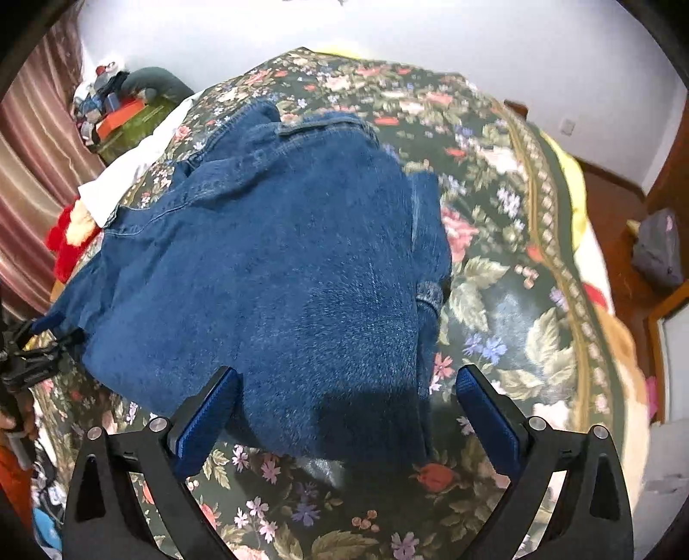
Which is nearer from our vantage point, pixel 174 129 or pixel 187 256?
pixel 187 256

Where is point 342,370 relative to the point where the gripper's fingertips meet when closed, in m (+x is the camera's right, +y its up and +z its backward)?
(-0.003, 0.002, 0.019)

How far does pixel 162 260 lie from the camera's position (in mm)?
217

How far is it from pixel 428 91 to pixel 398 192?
0.321 meters

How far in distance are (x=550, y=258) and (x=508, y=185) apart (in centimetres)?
8.3

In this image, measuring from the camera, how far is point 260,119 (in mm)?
202

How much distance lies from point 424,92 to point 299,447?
462 millimetres

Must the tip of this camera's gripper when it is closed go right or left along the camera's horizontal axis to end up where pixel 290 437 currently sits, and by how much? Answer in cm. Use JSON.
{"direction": "left", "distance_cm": 2.7}

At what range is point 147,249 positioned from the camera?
0.234m

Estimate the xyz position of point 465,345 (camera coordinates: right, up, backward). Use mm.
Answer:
(71, -33, -146)

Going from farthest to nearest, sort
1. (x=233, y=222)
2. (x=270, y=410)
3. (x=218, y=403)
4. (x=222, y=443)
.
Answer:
1. (x=233, y=222)
2. (x=222, y=443)
3. (x=270, y=410)
4. (x=218, y=403)

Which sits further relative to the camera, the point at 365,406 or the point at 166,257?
the point at 166,257

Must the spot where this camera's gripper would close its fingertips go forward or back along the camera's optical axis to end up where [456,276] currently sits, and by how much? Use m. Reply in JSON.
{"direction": "forward", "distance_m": 0.035}

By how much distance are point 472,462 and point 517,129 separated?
1.232 ft

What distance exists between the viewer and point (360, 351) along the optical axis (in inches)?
4.39

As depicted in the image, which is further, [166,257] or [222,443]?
[166,257]

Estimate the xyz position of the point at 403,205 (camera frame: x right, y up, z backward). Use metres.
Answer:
(0.033, 0.050, -0.148)

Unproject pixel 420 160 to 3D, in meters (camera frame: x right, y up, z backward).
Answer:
(0.067, 0.118, -0.215)

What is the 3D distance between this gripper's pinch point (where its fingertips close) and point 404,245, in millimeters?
68

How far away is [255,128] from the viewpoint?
200 millimetres

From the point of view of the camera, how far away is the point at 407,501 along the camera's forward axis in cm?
10.7

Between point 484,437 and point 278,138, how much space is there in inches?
9.38

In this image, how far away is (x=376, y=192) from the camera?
6.14 inches

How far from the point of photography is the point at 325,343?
0.387 feet

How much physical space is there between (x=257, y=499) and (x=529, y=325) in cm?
19.5

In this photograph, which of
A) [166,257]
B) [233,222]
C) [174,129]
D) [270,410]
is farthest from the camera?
[174,129]

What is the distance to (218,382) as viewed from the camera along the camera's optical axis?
0.095 meters
